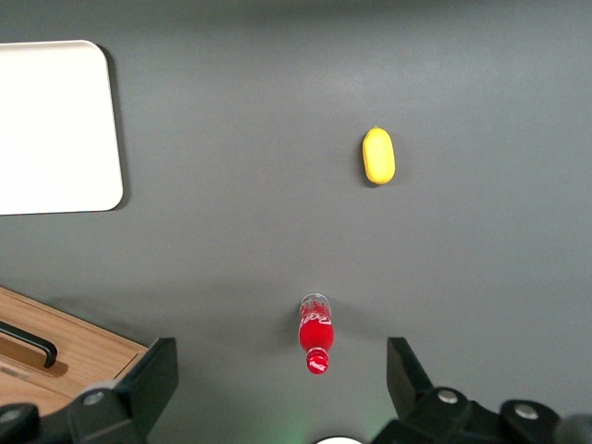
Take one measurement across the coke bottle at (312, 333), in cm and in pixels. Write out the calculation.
Real size ≈ 5.3 cm
Edge pixels: (298, 333), (334, 333)
Size in the image = 334 − 298 = 36 px
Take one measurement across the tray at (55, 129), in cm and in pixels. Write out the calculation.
Real size ≈ 26.9 cm
Edge pixels: (55, 42), (62, 212)
Size in the image = √((62 − 55)² + (212 − 42)²) = 170 px
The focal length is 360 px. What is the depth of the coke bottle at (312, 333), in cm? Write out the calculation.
Depth = focal length × real size / size in the image = 360 × 5.3 / 36 = 53.0 cm
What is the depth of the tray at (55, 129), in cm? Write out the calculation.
Depth = focal length × real size / size in the image = 360 × 26.9 / 170 = 57.0 cm
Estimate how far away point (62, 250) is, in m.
0.612
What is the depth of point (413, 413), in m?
0.090
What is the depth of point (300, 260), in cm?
62.0
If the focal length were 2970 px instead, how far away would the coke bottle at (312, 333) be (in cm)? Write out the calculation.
Depth = focal length × real size / size in the image = 2970 × 5.3 / 36 = 437.2 cm
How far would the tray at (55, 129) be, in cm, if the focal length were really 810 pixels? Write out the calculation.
Depth = focal length × real size / size in the image = 810 × 26.9 / 170 = 128.2 cm
